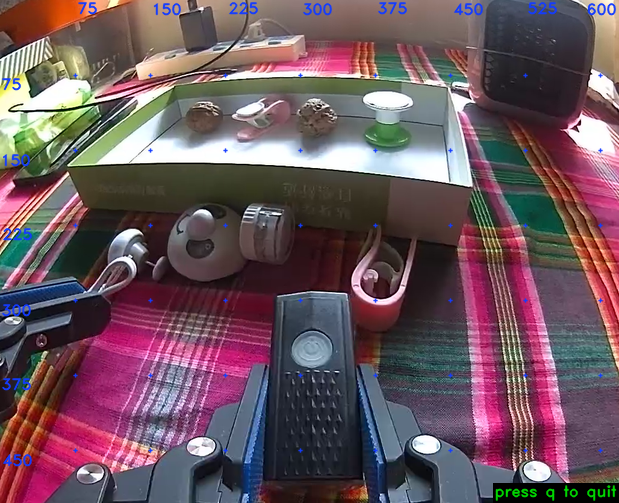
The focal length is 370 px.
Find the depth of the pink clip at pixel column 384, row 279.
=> 14.9 cm
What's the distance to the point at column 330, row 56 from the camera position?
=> 46.2 cm
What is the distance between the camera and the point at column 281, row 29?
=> 51.7 cm
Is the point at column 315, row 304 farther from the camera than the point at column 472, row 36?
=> no
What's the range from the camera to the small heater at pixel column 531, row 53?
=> 24.1 cm
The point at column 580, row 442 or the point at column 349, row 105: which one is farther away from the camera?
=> the point at column 349, row 105
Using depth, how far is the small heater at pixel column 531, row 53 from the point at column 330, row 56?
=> 28.9 cm
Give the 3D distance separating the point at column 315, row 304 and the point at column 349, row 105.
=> 20.8 cm
